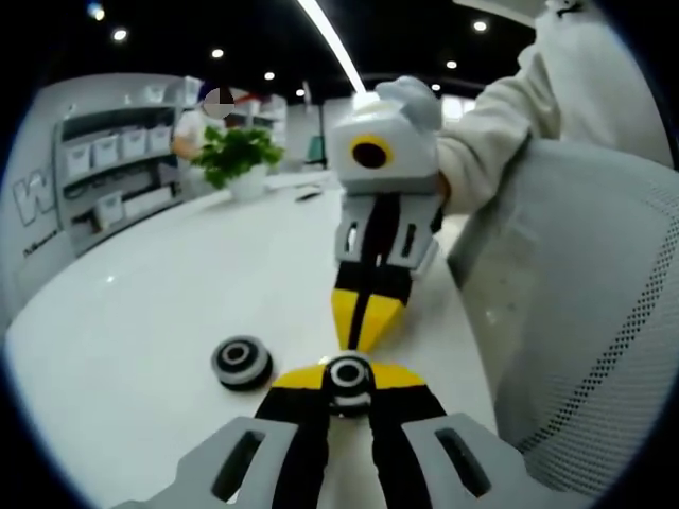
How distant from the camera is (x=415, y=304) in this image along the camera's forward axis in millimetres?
204

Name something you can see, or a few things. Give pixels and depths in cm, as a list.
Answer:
- metal wheel (349, 371): 10.3 cm

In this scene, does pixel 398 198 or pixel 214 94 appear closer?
pixel 398 198

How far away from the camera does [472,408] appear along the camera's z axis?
0.334 feet

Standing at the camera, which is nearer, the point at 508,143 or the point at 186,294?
the point at 508,143

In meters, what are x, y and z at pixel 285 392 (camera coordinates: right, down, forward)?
(-0.024, 0.054, 0.078)

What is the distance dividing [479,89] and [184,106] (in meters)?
5.310

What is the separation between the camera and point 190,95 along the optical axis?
1629 mm

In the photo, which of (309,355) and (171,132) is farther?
(171,132)

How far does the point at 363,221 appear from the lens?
17.2 cm

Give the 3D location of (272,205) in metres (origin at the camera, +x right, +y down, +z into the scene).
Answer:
(-0.219, -0.165, 0.645)

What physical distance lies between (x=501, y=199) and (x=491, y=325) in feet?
0.493

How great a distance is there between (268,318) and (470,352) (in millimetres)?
175

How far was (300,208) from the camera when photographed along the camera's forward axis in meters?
0.575

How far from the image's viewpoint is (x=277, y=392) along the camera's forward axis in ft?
0.255

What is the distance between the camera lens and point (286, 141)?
4276mm

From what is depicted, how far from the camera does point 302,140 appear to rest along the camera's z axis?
4326 millimetres

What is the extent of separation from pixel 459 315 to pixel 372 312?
0.329ft
